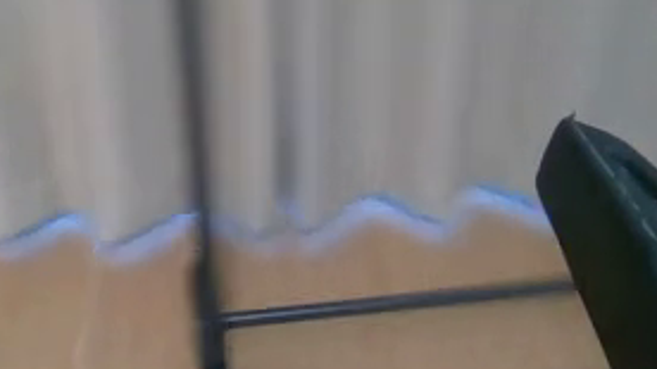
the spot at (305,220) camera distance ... 113.3 centimetres
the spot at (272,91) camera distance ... 100.1 centimetres
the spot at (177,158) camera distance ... 109.8 centimetres
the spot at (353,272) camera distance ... 110.7 centimetres
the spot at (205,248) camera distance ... 109.5 centimetres
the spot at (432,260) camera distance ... 113.2 centimetres
